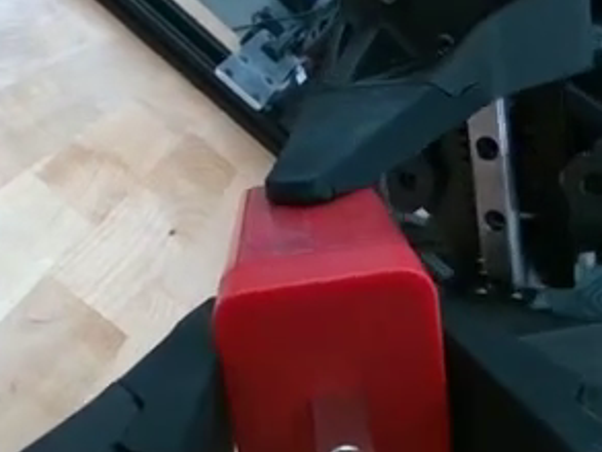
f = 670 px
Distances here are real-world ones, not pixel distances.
Distance, point 274,292 to point 206,335? A rough figure will do. Reply in plain English.
The distance of point 274,292 from point 206,335 is about 16 mm.
How far is point 541,366 from where the picture was taken? A rough figure will do. Reply in plain English.
The scene depth at point 541,366 is 81 mm.
i need the depth for point 249,261
A rough figure will do. Reply in plain English.
In camera coordinates, point 249,261 has a depth of 92 mm.
